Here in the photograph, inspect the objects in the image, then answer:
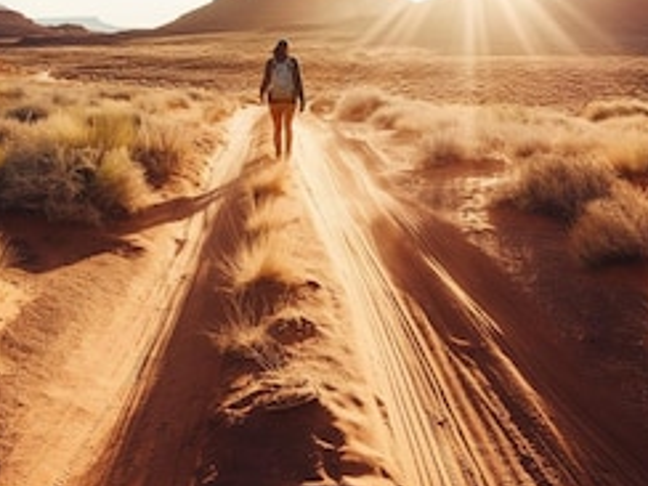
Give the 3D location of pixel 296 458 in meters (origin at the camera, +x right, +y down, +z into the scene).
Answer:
(-0.17, 1.18, 4.10)

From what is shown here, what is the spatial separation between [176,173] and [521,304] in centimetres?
653

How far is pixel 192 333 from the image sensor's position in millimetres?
5926

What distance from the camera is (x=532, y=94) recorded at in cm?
3358

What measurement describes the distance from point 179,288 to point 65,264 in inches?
49.9

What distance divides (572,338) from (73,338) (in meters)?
4.19

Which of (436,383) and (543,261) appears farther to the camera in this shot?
(543,261)

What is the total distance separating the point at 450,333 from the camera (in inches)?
241

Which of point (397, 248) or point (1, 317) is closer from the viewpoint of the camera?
point (1, 317)

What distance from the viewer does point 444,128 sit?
1507 centimetres

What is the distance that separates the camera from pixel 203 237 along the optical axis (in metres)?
8.46

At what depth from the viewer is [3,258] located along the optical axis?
679 centimetres

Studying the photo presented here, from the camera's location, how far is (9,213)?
26.4 feet

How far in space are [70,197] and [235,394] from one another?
448cm

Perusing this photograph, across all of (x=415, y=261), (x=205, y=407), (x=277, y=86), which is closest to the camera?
(x=205, y=407)

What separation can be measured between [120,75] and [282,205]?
41.2 m

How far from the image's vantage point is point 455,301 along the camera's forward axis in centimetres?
682

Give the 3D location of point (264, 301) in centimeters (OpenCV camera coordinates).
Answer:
(-56, 49, 635)

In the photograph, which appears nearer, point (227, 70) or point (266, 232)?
point (266, 232)

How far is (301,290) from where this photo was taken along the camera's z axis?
6582mm

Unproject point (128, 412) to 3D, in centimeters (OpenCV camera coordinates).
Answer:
(-132, 110, 472)

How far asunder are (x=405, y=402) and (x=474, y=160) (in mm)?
9308

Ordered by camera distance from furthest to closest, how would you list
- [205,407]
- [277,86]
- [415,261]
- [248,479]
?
[277,86] → [415,261] → [205,407] → [248,479]
